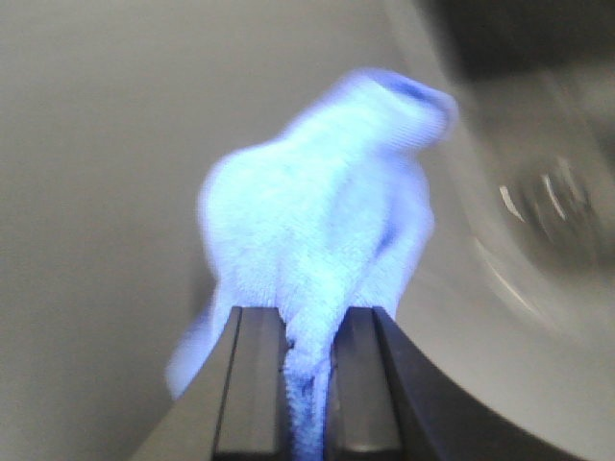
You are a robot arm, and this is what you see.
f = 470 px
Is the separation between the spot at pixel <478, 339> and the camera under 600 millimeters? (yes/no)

Yes

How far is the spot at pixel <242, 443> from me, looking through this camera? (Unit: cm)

7.3 centimeters.

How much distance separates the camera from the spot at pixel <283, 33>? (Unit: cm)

It's 46.0 centimeters away.

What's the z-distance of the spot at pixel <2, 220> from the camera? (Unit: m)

It's about 0.352 meters away.

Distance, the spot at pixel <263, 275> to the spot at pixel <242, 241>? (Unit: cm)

Somewhere around 1.4 centimeters.

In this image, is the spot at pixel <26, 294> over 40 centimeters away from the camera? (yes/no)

No

